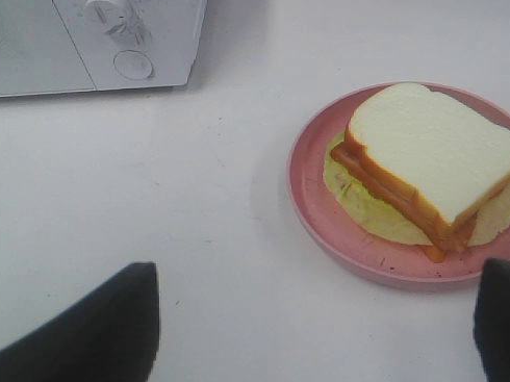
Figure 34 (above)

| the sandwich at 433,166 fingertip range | 285 millimeters |
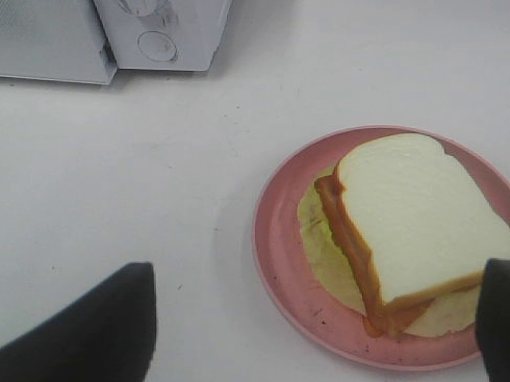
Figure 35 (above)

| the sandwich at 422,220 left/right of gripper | right |
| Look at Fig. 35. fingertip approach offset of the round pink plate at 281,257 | 242 millimeters |
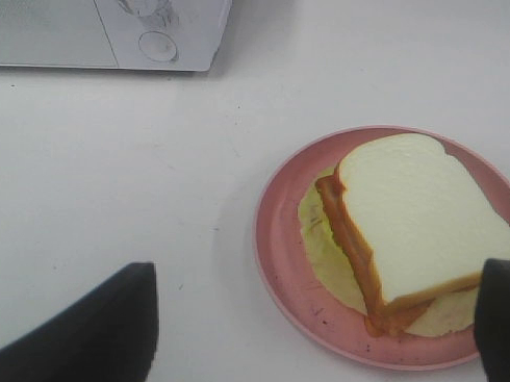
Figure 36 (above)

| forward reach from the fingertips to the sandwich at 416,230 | 216 millimeters |
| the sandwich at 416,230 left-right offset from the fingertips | right: 73 millimeters |
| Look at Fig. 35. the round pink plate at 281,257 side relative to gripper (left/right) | left |
